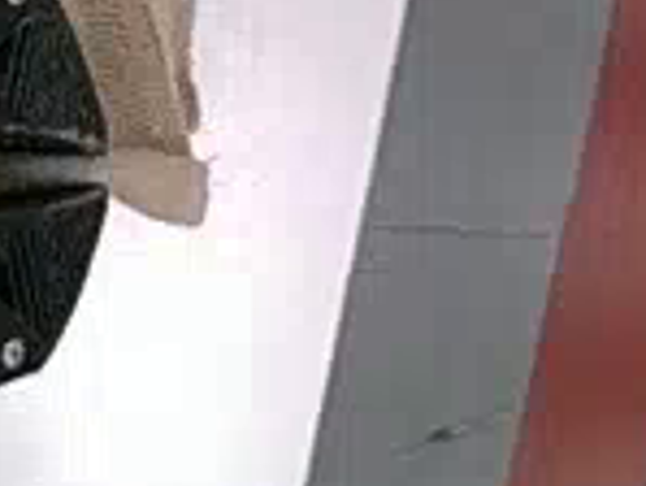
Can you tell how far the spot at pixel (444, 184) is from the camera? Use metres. It's 1.660 metres away.
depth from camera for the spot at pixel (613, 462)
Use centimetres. Approximately 248.2 centimetres.
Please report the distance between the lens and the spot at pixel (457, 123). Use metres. Its depth is about 1.641 metres.
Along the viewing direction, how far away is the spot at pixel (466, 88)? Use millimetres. The depth is 1636 millimetres.
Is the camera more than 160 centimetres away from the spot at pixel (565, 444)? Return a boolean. true
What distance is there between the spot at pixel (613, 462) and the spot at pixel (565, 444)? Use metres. approx 0.302 metres
